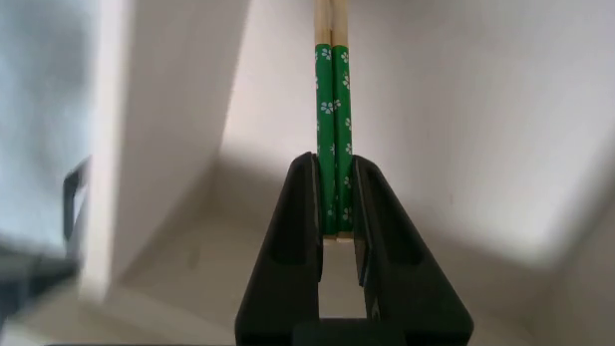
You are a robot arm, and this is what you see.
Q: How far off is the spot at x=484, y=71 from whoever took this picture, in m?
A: The distance between the lens and the spot at x=484, y=71 is 0.234m.
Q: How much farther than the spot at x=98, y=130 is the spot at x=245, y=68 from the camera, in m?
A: The camera's distance to the spot at x=245, y=68 is greater than its distance to the spot at x=98, y=130 by 0.110m.
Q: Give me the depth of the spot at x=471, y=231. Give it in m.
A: In this image, the depth of the spot at x=471, y=231 is roughly 0.283m.
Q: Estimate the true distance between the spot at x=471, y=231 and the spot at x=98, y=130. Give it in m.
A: The vector from the spot at x=471, y=231 to the spot at x=98, y=130 has a length of 0.286m.
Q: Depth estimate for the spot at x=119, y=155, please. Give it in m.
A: From the lens, the spot at x=119, y=155 is about 0.182m away.
